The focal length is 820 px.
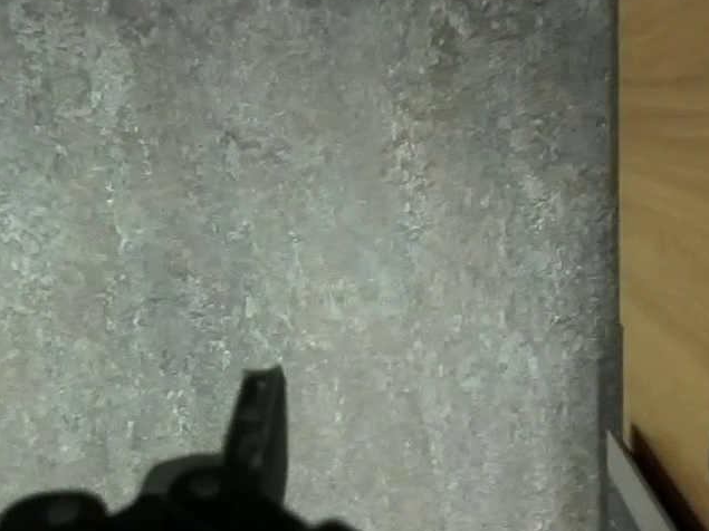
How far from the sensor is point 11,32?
36.08 inches

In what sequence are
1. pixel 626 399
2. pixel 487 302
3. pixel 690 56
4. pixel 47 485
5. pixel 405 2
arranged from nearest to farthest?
pixel 690 56, pixel 626 399, pixel 405 2, pixel 487 302, pixel 47 485

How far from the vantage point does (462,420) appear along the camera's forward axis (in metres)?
0.967

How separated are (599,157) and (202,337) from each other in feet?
1.622

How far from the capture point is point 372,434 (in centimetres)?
97.8

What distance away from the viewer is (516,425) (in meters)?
0.964

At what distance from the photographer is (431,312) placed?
37.13 inches

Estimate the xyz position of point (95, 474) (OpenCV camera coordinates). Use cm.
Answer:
(-32.6, 26.4, 101.6)

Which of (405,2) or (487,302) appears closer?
(405,2)

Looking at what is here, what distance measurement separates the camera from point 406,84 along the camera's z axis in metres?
0.896

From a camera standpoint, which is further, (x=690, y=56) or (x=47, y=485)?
(x=47, y=485)

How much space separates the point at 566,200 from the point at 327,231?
267mm

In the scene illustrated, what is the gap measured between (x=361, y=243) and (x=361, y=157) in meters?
0.097

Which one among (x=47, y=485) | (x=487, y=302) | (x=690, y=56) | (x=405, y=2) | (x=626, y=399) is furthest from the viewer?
(x=47, y=485)

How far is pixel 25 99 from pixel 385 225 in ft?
1.419

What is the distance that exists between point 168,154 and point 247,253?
0.469ft

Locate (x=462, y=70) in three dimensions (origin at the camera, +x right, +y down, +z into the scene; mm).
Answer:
(116, -208, 889)

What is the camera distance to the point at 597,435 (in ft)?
3.149

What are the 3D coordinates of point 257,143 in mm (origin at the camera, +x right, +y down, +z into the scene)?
(-109, -136, 920)

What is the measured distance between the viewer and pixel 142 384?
98.7 cm

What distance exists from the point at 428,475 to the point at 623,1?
0.566 metres

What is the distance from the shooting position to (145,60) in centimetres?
91.1
